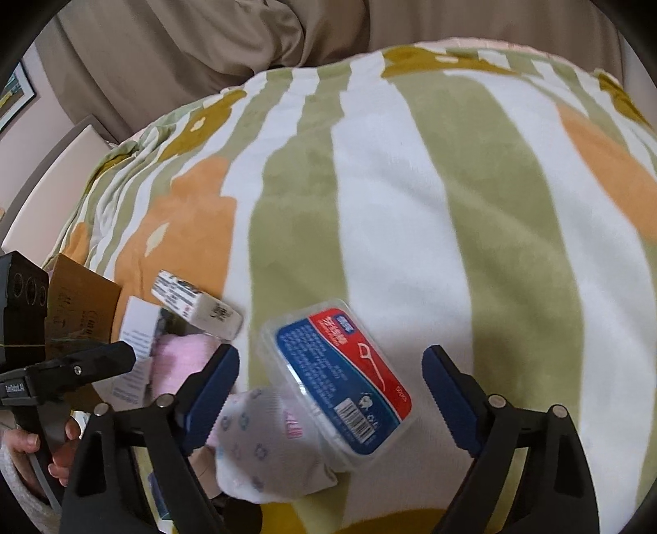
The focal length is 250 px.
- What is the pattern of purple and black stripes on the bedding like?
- The bedding's stripes are green and white, not purple and black, and it also has orange and mustard flower shapes.
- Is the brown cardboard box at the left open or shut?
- The cardboard box is open.
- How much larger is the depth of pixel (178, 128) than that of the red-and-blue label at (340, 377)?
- 16.9 in.
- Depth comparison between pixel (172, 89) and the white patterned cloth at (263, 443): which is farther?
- Pixel (172, 89).
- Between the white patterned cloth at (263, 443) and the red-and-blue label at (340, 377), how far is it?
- 2.0 in.
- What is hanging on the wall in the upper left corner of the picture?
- It is a framed picture, only partly in view.
